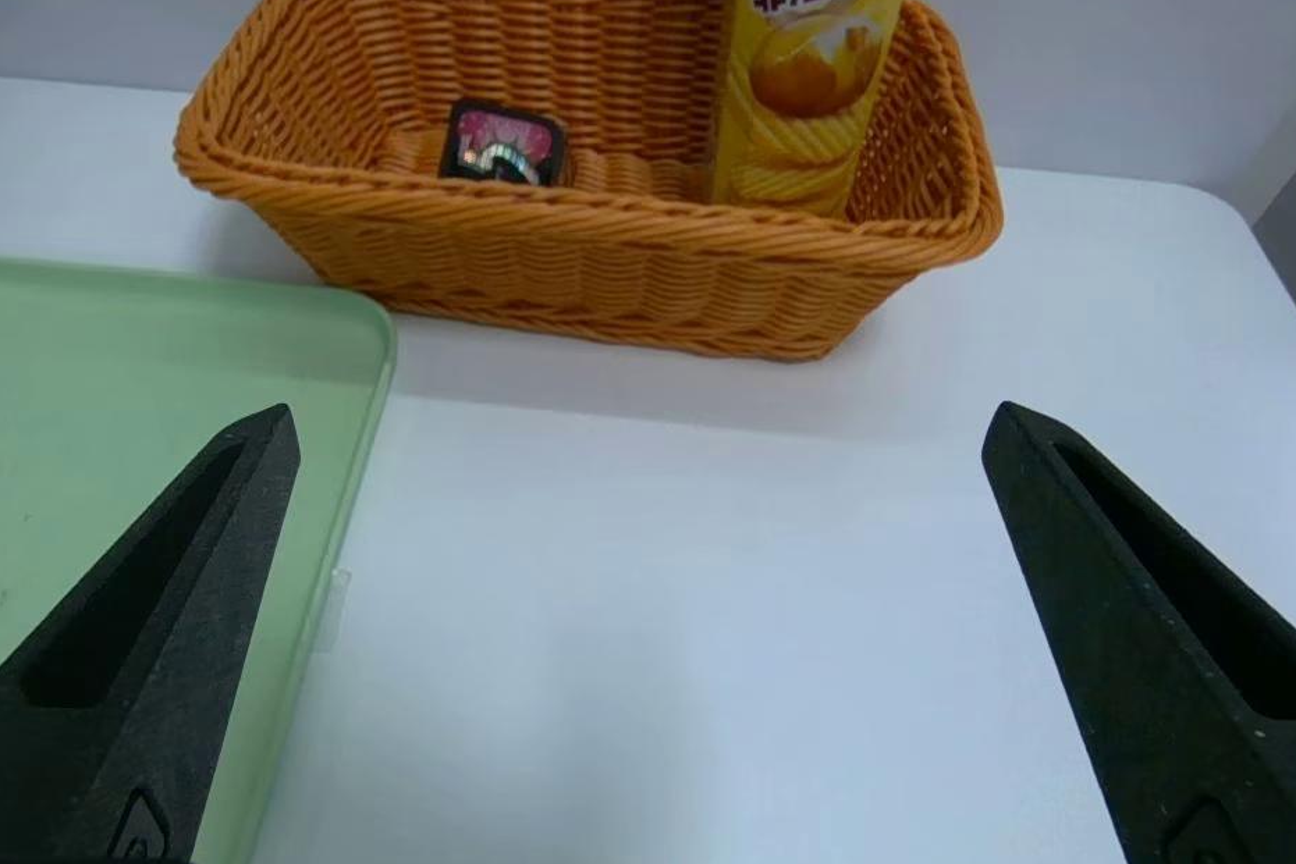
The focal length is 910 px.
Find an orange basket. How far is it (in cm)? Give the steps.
Pixel: (599, 259)
Opposite edges: (192, 100), (999, 199)
Apparent span = √((999 - 192)² + (199 - 100)²) = 813 px
Real span ≈ 29.3 cm
Distance from the camera = focal length · real span / apparent span = 910 · 29.3 / 813 = 32.8 cm
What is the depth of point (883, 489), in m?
0.34
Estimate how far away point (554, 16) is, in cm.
42.6
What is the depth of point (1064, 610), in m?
0.10
